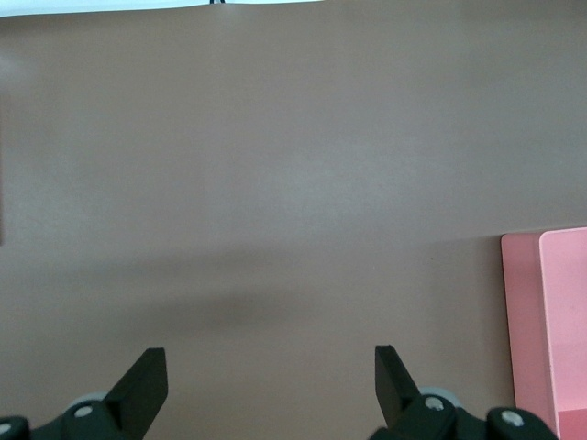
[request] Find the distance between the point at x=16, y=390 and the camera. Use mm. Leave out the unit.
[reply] 543
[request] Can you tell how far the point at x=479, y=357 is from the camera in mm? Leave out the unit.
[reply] 572
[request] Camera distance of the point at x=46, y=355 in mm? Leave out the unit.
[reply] 545
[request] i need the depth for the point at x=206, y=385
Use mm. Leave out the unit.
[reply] 554
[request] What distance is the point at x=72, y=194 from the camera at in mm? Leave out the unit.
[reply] 546
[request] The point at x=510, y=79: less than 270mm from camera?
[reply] nope
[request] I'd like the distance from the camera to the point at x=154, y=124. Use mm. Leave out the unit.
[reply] 550
